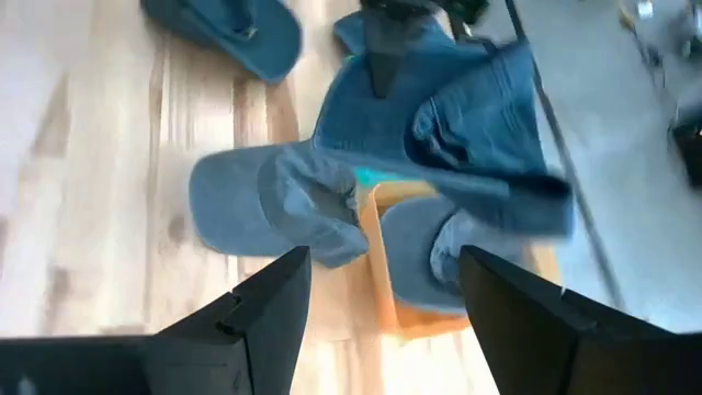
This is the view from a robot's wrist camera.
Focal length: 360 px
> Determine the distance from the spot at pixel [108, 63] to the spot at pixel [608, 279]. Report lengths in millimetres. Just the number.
2157
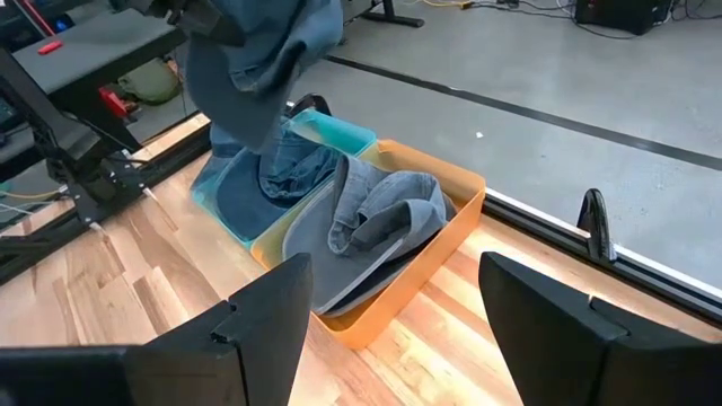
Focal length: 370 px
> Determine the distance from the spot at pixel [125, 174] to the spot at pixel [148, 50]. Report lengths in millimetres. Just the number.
509
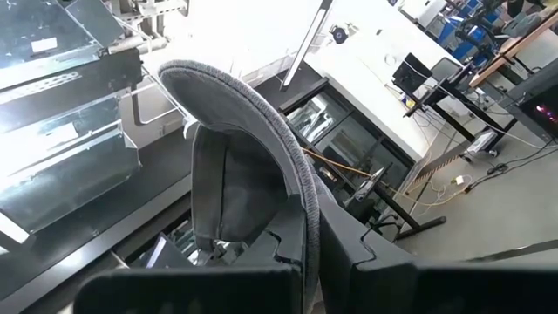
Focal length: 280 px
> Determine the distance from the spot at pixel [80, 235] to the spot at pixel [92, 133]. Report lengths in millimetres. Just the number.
1210
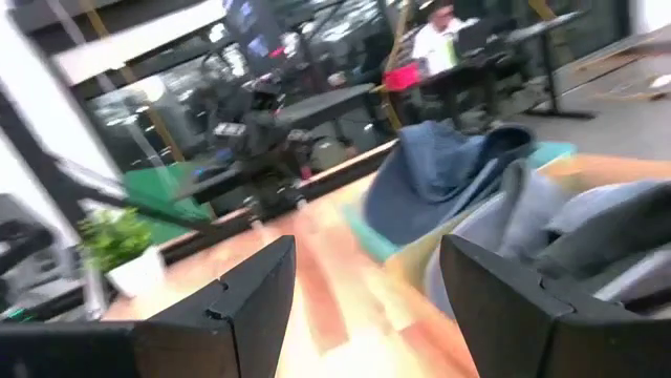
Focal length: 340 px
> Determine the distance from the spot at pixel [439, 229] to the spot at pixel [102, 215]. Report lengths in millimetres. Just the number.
593
